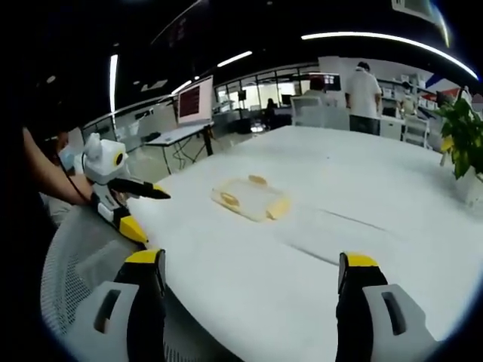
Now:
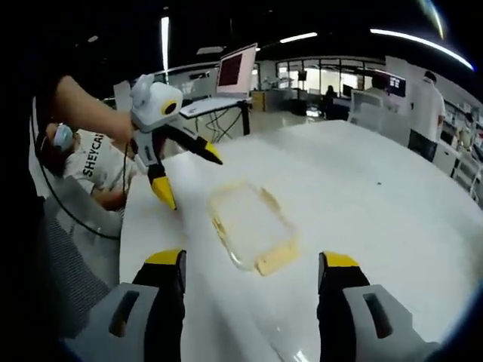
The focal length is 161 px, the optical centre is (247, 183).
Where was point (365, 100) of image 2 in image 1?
[304, 104]
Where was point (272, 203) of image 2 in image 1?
[260, 183]
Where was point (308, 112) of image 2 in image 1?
[253, 129]
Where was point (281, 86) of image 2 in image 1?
[223, 110]
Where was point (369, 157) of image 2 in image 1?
[316, 144]
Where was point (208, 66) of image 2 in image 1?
[152, 103]
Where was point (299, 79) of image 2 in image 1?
[240, 99]
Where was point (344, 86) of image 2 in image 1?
[282, 95]
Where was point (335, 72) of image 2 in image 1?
[272, 84]
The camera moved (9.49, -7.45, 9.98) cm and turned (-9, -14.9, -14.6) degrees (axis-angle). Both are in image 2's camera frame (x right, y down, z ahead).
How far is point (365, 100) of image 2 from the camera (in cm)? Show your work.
Match in image 1: (304, 104)
Lens distortion: too large to triangulate
Depth ≈ 136.5 cm
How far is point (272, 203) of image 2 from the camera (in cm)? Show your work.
Match in image 1: (260, 183)
Lens distortion: small
With the camera's turn undone = (260, 183) rotated by (9, 14.9, 14.6) degrees = (307, 166)
Parallax in y = 166 - 203 = -37 px
Pixels from centre = 166 - 183 = -17 px
Depth = (focal length * move down - pixels from centre * move ahead) / parallax = (161 * (-7.45) - (-17) * 9.98) / (-37) = (-1199.45 - (-169.66)) / (-37) = -1029.79 / (-37) = 27.8 cm
